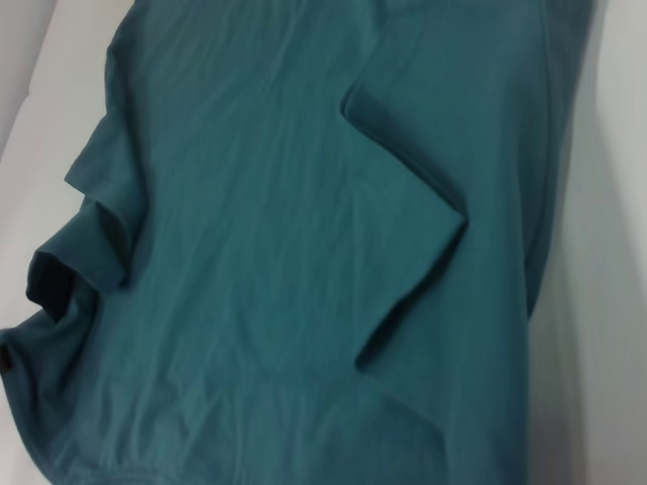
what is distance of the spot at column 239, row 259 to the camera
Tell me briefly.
Around 0.359 m.
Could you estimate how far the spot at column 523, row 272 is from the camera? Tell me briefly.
0.232 m.
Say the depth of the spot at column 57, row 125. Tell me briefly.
I'd estimate 0.714 m.
